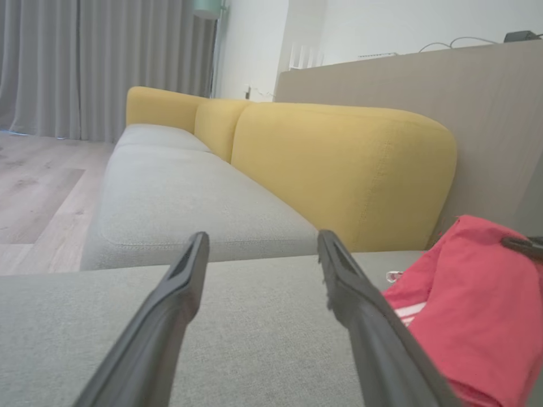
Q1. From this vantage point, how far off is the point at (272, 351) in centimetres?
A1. 28.2

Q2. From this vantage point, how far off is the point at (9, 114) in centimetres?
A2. 255.8

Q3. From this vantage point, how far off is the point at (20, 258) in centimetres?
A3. 89.4

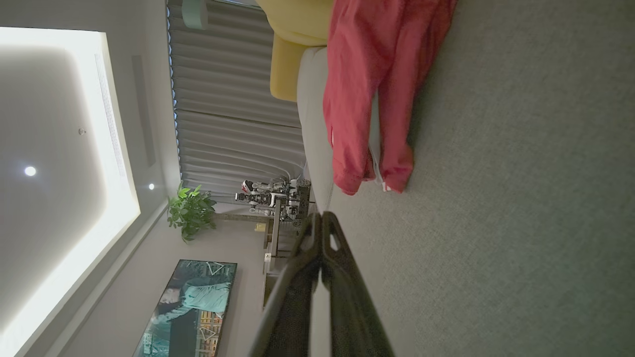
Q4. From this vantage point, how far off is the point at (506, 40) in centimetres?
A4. 15.0

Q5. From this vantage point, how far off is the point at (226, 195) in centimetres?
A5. 428.4

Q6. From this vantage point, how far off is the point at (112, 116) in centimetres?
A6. 250.2

